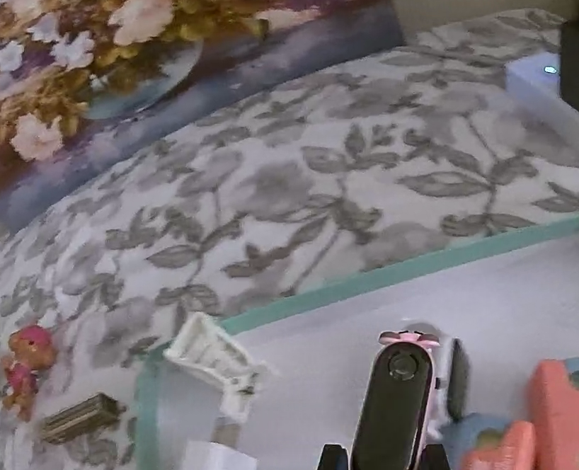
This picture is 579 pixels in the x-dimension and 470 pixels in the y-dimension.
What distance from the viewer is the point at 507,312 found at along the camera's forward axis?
211mm

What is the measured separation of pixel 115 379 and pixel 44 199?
374mm

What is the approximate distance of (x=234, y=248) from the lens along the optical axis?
331mm

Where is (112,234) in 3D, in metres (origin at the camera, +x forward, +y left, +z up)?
(0.427, 0.183, 0.009)

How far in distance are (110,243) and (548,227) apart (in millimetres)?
382

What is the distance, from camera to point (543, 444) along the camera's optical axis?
14.8 cm

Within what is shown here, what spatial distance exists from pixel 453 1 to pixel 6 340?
2.150 ft

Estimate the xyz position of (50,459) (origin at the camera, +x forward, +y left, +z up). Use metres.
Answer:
(0.289, 0.209, -0.165)

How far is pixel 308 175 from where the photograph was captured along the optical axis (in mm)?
350

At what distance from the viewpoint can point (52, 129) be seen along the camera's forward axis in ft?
1.63

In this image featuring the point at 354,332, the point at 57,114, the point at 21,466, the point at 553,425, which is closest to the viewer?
the point at 553,425

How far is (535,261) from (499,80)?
20.8 cm

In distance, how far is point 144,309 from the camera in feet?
1.10

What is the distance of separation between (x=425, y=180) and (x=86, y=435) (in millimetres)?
317

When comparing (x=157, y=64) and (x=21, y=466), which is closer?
(x=21, y=466)

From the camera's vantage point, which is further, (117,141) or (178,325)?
(117,141)

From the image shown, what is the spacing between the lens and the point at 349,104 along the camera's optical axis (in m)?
0.40

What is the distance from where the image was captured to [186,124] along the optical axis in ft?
1.66

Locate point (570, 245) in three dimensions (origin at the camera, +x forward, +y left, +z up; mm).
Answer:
(214, -159, 1)

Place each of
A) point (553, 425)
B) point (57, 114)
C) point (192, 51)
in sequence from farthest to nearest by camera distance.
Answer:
point (57, 114) > point (192, 51) > point (553, 425)

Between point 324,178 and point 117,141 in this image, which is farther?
point 117,141

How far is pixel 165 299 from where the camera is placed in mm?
331

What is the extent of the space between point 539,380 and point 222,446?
15.3 cm
